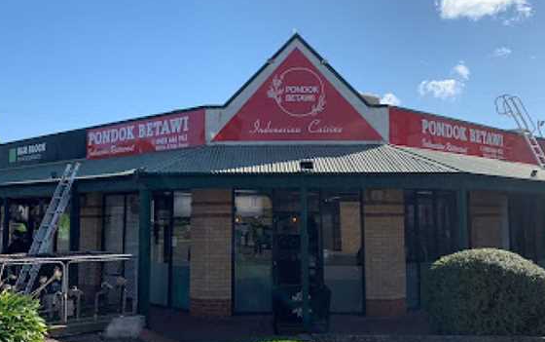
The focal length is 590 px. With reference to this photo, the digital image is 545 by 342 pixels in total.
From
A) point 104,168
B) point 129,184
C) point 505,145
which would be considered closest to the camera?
point 129,184

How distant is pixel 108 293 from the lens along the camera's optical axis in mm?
12517

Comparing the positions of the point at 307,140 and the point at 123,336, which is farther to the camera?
the point at 307,140

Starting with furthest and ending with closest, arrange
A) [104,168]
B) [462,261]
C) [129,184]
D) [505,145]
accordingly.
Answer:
[505,145], [104,168], [129,184], [462,261]

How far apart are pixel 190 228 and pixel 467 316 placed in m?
6.34

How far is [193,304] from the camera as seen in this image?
1318cm

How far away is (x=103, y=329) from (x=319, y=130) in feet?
20.9

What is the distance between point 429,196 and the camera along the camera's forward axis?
1473cm

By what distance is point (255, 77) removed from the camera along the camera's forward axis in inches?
547

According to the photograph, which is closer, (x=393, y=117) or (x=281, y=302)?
(x=281, y=302)

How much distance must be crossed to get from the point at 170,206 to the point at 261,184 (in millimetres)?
3463

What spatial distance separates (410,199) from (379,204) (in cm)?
121

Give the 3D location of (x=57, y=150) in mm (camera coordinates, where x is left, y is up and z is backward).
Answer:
(6795, 651, -18694)

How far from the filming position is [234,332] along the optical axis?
37.3 ft

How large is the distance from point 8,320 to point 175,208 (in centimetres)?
605

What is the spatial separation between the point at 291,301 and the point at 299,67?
5.64m

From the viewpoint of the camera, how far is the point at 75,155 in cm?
1784

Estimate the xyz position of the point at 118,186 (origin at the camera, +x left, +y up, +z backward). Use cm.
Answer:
(334, -33, -1279)

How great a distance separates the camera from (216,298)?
42.7 feet

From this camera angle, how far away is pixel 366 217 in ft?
44.0

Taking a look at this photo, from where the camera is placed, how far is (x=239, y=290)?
1318 cm

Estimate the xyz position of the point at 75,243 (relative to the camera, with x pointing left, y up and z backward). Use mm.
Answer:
(4713, -1719, -14164)
